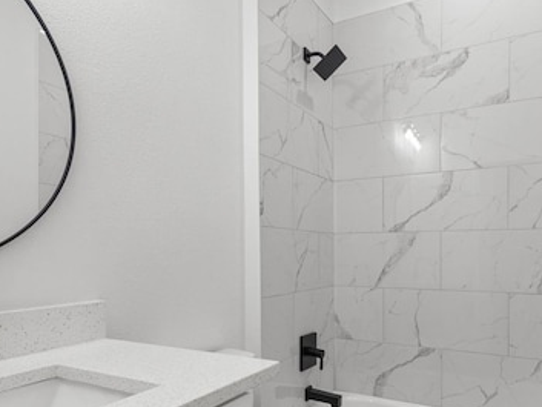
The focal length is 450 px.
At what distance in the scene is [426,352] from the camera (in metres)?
2.22

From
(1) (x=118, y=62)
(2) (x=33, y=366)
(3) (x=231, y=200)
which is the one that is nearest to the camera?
(2) (x=33, y=366)

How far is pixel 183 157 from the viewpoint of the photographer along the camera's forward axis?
5.15ft

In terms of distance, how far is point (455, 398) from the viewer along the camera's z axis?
212 centimetres

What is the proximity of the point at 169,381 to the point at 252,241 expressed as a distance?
1079 mm

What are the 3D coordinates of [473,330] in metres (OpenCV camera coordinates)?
(0.99, 0.62, 2.11)

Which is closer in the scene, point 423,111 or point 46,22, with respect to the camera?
point 46,22

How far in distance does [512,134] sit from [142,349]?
191cm

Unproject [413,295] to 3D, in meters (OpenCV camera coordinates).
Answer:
(0.74, 0.48, 2.27)

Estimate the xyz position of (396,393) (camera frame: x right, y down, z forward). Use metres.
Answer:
(0.66, 1.00, 2.27)

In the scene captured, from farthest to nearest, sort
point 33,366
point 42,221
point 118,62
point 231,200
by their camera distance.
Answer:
point 231,200 > point 118,62 > point 42,221 > point 33,366

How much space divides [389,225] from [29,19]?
71.1 inches

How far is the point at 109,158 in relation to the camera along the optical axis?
1294 mm

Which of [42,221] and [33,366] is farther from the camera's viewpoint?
[42,221]

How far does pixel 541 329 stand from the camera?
6.49 feet

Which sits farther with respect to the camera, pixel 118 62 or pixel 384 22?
pixel 384 22

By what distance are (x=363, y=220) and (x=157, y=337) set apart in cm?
140

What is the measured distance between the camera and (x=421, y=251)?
7.46 feet

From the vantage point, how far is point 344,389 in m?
2.42

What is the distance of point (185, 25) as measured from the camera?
5.37 feet

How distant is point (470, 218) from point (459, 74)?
71cm

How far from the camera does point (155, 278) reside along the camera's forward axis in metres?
1.41

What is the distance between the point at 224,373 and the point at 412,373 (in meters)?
1.74
